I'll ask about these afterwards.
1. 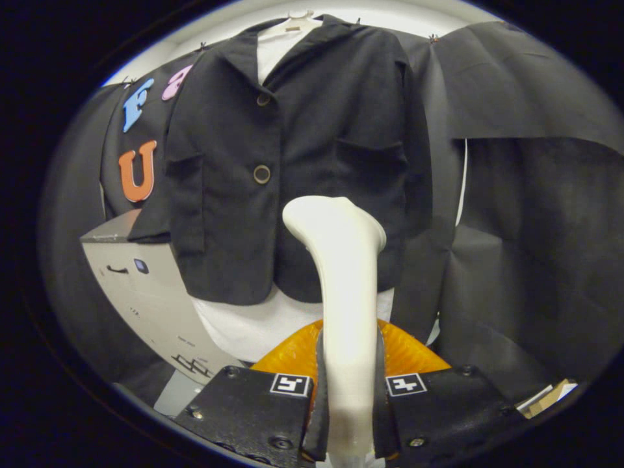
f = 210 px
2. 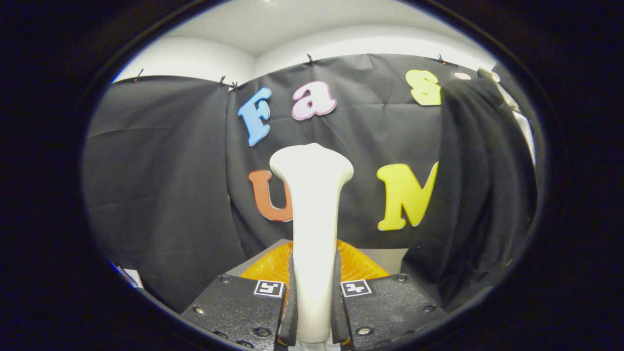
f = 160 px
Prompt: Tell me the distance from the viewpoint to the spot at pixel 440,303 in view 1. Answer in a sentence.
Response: The depth of the spot at pixel 440,303 in view 1 is 85.2cm.

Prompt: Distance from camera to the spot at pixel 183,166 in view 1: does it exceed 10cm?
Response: yep

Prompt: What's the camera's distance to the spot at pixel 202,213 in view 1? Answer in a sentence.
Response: Measured from the camera, the spot at pixel 202,213 in view 1 is 26.9cm away.

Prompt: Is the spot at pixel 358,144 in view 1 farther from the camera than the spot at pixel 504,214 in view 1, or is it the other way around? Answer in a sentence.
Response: Between the spot at pixel 358,144 in view 1 and the spot at pixel 504,214 in view 1, the more distant from the lens is the spot at pixel 504,214 in view 1.

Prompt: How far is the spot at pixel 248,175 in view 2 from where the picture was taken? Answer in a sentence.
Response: The distance between the camera and the spot at pixel 248,175 in view 2 comes out to 76.8cm.

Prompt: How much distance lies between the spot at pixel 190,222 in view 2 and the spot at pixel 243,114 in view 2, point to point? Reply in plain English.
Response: Straight-line distance, the spot at pixel 190,222 in view 2 to the spot at pixel 243,114 in view 2: 69.3cm.

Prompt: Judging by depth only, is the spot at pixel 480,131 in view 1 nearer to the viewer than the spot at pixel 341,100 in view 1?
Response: nope

